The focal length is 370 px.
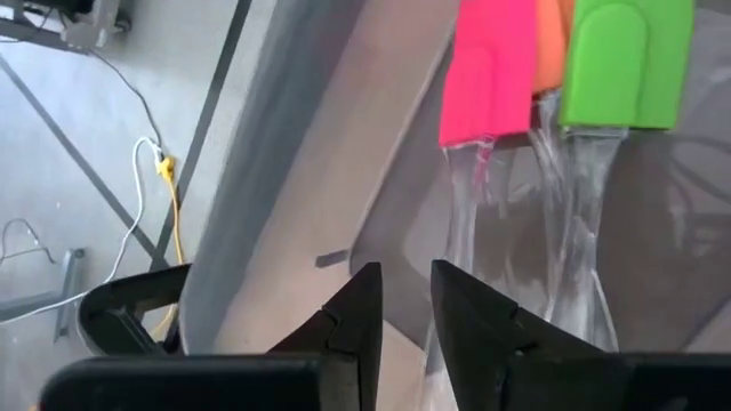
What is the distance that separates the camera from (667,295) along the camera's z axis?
0.12 meters

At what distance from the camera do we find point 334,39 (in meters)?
0.17

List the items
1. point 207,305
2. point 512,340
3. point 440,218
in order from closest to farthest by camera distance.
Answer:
point 512,340 < point 440,218 < point 207,305

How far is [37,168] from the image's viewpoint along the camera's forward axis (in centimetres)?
236.8

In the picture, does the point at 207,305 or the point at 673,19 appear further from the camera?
the point at 207,305

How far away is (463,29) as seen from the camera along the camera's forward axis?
0.13 metres

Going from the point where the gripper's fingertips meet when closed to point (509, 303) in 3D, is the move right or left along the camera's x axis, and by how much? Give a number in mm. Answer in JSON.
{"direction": "right", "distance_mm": 19}

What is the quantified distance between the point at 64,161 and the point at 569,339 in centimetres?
279.4

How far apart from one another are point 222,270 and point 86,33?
203.6 cm

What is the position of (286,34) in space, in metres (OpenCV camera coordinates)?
(-0.035, -0.074, 0.156)

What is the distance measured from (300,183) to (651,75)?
146mm

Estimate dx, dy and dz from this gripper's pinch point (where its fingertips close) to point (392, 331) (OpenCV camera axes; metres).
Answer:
(0.001, 0.036, 0.057)

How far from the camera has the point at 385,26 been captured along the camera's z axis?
6.27 inches

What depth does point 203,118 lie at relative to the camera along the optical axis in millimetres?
1486

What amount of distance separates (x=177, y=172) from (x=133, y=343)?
155.2cm

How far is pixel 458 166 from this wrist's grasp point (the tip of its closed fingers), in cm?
5.4

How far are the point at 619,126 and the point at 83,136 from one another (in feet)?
8.35

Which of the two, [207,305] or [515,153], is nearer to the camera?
[515,153]

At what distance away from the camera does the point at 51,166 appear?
225.3 cm

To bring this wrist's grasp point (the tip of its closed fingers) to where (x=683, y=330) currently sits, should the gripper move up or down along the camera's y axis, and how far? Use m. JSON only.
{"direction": "down", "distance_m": 0.019}

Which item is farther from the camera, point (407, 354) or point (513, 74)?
point (407, 354)

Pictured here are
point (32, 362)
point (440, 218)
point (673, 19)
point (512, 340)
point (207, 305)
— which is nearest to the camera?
point (512, 340)

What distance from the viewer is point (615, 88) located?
105 mm

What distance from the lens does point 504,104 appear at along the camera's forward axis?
0.379ft

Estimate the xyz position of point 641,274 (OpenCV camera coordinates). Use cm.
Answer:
(9.0, 2.1, 12.0)

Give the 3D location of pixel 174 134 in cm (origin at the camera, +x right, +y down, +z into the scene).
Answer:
(-84.4, -32.8, 159.9)

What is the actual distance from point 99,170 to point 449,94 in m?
2.35
